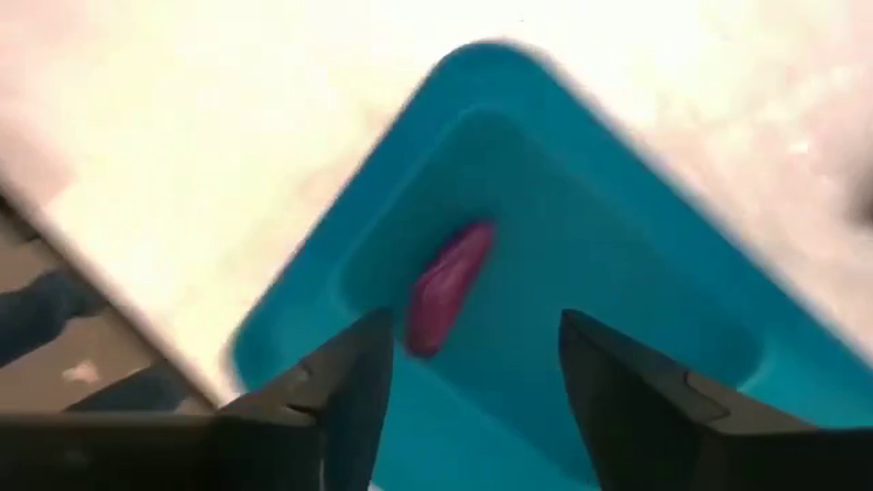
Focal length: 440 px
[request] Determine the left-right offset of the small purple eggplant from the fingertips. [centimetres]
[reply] left: 0.8 centimeters
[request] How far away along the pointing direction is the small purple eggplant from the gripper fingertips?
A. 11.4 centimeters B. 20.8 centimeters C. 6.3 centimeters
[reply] C. 6.3 centimeters
